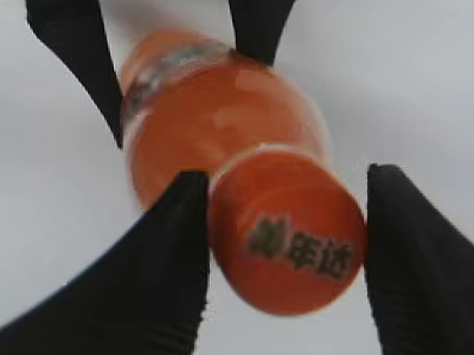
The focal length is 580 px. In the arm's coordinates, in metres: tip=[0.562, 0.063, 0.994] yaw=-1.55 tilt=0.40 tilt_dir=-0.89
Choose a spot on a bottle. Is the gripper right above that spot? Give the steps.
Bottle: at (207, 109)
Spot straight below the gripper: (291, 214)
Offset right in the image: about -0.007 m
Offset up in the image: about 0.013 m
Image right, in the arm's axes = (cos(yaw), sin(yaw)) = (cos(-1.55), sin(-1.55)) = (0.021, -1.000)
Image up, in the arm's axes = (-sin(yaw), cos(yaw)) = (1.000, 0.021)
Move = offset right * image right + offset up * image up = -0.007 * (0.021, -1.000) + 0.013 * (1.000, 0.021) = (0.013, 0.007) m
Target = tip + move = (0.562, 0.063) + (0.013, 0.007) = (0.575, 0.070) m
Length of the move = sqrt(0.013^2 + 0.007^2) = 0.015 m
Lined up (within 0.02 m)? 0.015 < 0.02, so yes
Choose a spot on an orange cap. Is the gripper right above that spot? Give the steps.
Orange cap: at (287, 226)
Spot straight below the gripper: (291, 214)
Offset right in the image: about -0.004 m
Offset up in the image: about 0.002 m
Image right, in the arm's axes = (cos(yaw), sin(yaw)) = (cos(-1.55), sin(-1.55)) = (0.021, -1.000)
Image up, in the arm's axes = (-sin(yaw), cos(yaw)) = (1.000, 0.021)
Move = offset right * image right + offset up * image up = -0.004 * (0.021, -1.000) + 0.002 * (1.000, 0.021) = (0.002, 0.004) m
Target = tip + move = (0.562, 0.063) + (0.002, 0.004) = (0.564, 0.067) m
Length of the move = sqrt(0.002^2 + 0.004^2) = 0.004 m
Lined up (within 0.02 m)? 0.004 < 0.02, so yes
